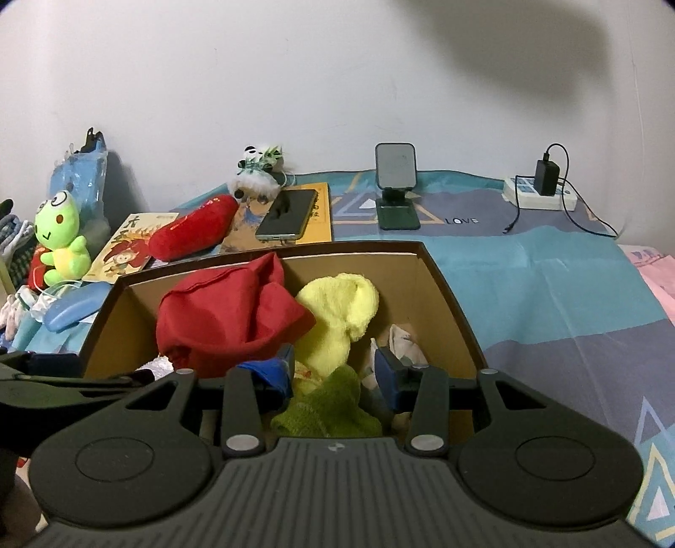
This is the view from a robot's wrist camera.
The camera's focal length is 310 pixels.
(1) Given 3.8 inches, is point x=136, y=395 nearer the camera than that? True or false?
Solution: true
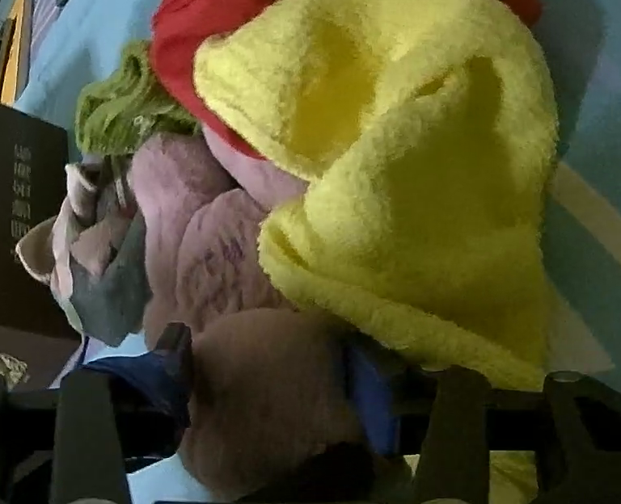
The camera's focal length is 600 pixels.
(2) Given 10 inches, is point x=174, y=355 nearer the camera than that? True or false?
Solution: true
